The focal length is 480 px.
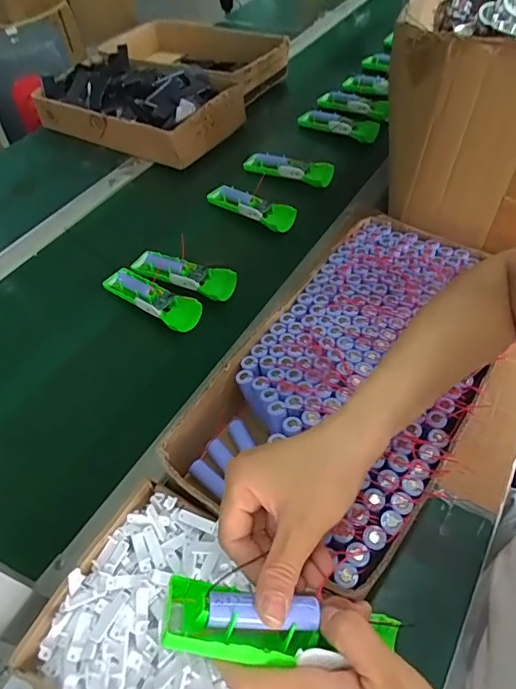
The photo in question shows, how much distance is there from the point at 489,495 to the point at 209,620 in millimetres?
326

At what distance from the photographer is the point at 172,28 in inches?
39.92

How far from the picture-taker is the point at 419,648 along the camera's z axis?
37.4 centimetres

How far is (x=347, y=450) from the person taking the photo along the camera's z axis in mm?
302

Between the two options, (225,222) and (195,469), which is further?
(225,222)

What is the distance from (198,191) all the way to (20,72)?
106.4 centimetres

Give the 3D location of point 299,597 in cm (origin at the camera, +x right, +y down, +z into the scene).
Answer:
(2.5, 15.3, 28.8)

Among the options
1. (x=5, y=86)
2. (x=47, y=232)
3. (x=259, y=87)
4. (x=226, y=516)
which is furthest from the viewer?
(x=5, y=86)

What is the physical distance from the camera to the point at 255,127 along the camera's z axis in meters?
0.99

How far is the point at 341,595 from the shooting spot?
1.161 ft

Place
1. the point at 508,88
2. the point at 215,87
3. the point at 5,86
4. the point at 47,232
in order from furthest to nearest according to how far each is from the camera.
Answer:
the point at 5,86 → the point at 215,87 → the point at 47,232 → the point at 508,88

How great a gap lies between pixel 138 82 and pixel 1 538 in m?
0.80

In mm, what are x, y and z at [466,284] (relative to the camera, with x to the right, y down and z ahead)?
(165, -48, 378)

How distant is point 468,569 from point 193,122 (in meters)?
0.75

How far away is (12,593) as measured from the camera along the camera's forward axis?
13.93 inches

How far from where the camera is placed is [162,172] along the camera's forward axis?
0.84m

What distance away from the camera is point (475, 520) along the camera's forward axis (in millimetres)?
455

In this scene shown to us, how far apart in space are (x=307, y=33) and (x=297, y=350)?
3.308 ft

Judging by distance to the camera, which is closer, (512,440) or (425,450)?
(425,450)

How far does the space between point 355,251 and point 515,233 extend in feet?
0.60

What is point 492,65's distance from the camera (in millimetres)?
494

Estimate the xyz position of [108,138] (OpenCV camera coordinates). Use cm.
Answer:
(-27.2, -37.4, 86.8)
